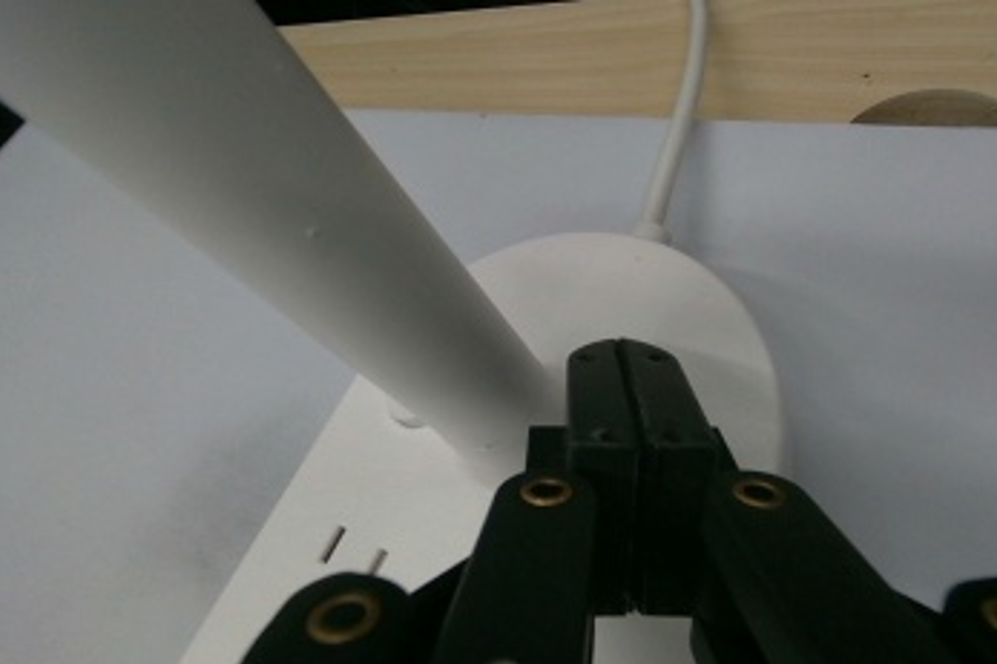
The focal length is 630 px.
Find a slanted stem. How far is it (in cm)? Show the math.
Pixel: (305, 217)
Edge pixels: (213, 259), (334, 105)
Span in pixels = √((334 - 213)² + (259 - 105)²) = 196 px
Real span ≈ 2.1 cm
Depth = focal length × real span / span in pixels = 630 × 2.1 / 196 = 6.8 cm
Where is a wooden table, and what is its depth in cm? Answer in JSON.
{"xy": [808, 56], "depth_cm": 22.4}
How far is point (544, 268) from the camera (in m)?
0.145
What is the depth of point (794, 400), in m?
0.141
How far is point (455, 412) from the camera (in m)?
0.101
